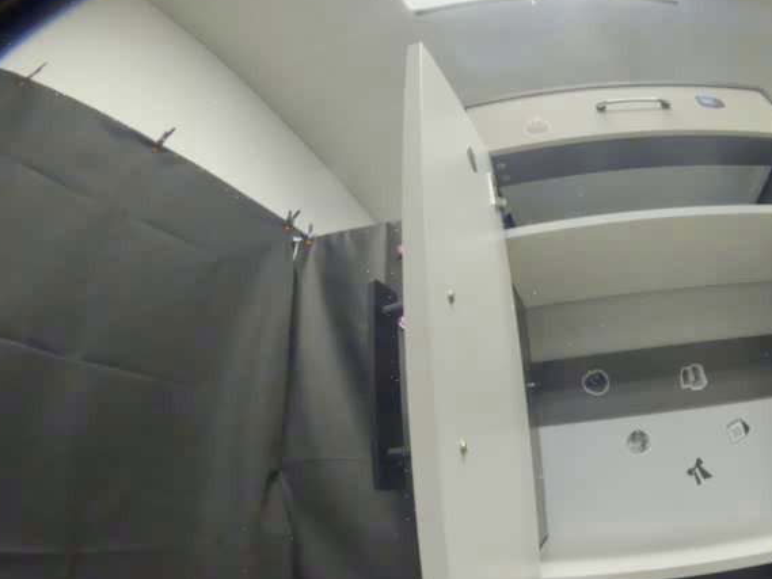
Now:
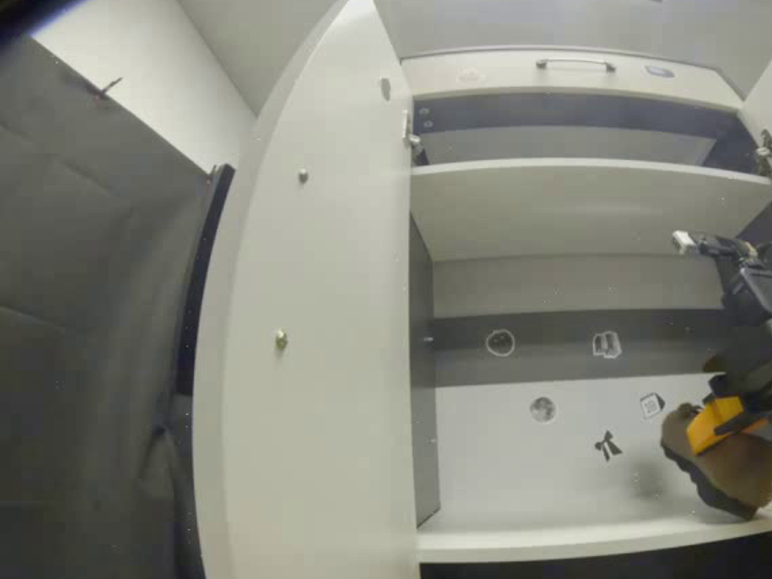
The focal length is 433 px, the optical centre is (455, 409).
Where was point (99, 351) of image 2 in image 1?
[207, 400]
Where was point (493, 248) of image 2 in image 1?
[581, 293]
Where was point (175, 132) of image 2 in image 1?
[242, 179]
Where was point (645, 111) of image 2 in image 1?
[702, 147]
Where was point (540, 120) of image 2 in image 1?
[608, 165]
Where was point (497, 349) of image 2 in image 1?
[593, 388]
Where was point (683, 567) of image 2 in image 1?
out of view
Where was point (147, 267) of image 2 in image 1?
[243, 317]
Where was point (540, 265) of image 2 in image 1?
[626, 305]
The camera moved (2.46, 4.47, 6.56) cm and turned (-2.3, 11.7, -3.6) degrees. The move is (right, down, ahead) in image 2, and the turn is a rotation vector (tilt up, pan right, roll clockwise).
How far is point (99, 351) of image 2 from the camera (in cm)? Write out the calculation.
In image 1: (207, 400)
Lens distortion: too large to triangulate
Depth ≈ 73.7 cm
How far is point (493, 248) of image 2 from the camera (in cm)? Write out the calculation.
In image 1: (581, 293)
Lens distortion: too large to triangulate
Depth ≈ 60.6 cm
